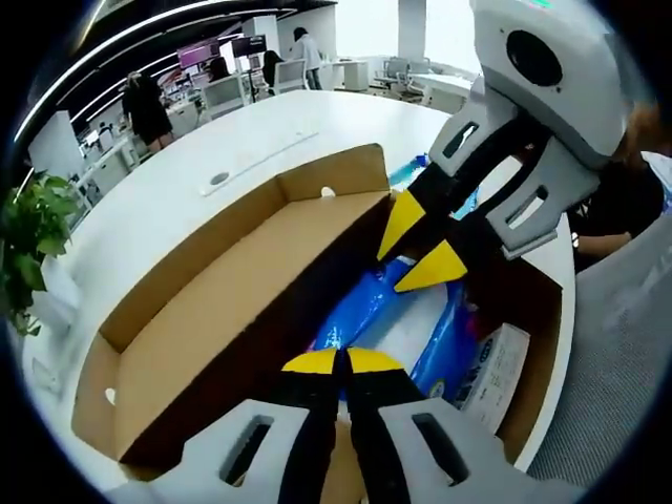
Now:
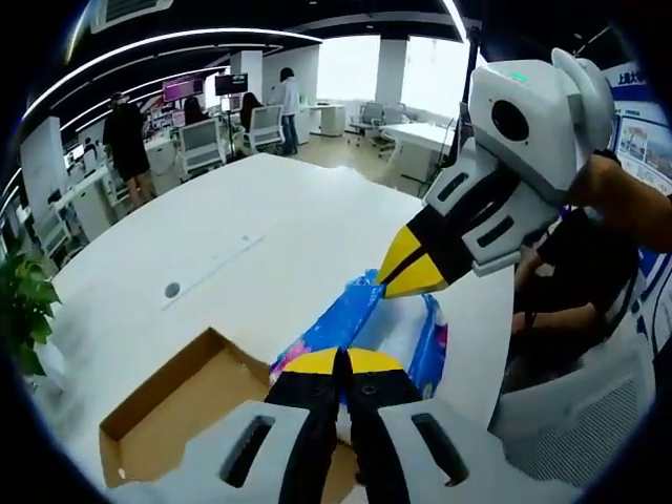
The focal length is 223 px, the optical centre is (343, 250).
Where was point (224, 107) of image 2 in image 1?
[244, 67]
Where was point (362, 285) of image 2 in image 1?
moved
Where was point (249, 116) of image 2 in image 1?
[272, 70]
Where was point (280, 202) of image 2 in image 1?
[329, 113]
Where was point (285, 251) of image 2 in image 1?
[343, 139]
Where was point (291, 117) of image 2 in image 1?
[315, 71]
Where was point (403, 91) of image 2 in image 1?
[426, 46]
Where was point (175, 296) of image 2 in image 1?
[223, 182]
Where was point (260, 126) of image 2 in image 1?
[285, 79]
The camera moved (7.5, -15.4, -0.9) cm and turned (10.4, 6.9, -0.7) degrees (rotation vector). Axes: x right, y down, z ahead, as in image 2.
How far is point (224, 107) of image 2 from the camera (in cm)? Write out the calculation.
Match in image 1: (244, 67)
Lens distortion: too large to triangulate
Estimated depth: about 278.1 cm
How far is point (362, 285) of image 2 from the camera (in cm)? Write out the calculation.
Match in image 1: it moved, so can't triangulate
Estimated depth: about 15.7 cm
